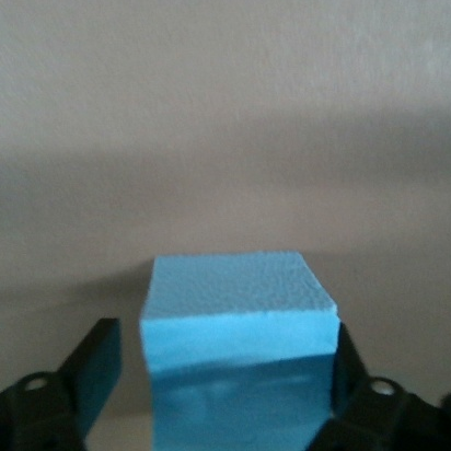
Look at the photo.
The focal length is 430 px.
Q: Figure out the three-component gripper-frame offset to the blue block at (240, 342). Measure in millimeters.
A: 8 right, 21 up, 37 back
